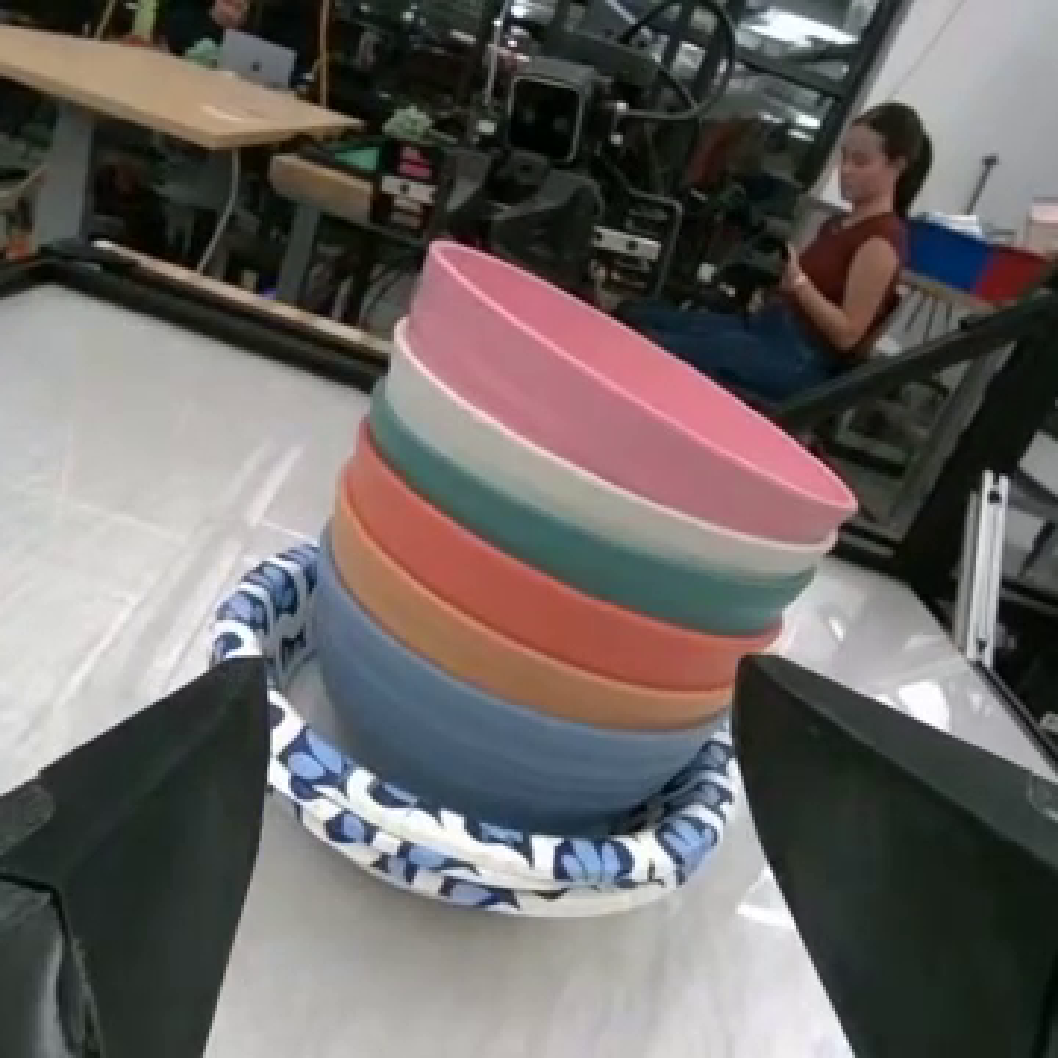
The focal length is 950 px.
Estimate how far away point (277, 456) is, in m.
0.625
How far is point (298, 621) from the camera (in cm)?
36.2
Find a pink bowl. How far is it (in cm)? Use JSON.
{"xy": [571, 380], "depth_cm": 23.6}
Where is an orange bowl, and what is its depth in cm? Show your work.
Position in the image: (454, 642)
Opposite edges: (334, 549), (682, 728)
Span in the image = √((682 − 334)² + (728 − 549)²) = 391 px
Actual span ≈ 12.1 cm
Distance = focal length × actual span ÷ span in the image = 950 × 12.1 ÷ 391 = 29.4 cm
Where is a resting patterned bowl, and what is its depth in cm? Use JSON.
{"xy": [459, 862], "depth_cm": 25.9}
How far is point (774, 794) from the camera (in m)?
0.096
